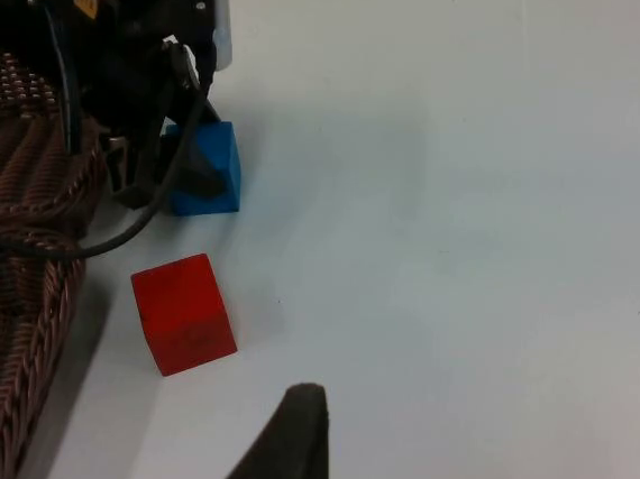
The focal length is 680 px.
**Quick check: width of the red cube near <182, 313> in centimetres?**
4.7 cm

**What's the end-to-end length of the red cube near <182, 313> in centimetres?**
6.7 cm

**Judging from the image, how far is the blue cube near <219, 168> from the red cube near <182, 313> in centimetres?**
12.4 cm

